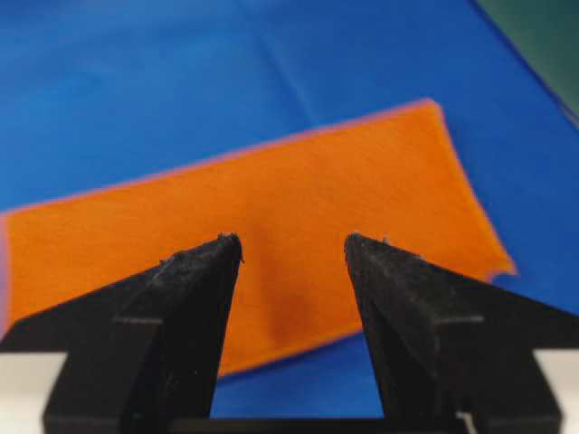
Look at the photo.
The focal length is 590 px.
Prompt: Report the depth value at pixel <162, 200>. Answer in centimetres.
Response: About 38.6 cm.

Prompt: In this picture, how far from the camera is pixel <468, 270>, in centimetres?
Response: About 34.6 cm.

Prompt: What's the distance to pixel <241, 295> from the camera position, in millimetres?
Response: About 345 mm.

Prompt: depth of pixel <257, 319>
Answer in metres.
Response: About 0.336 m.

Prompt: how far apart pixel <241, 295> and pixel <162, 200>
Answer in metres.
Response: About 0.089 m.

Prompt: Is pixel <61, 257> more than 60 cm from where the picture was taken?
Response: No.

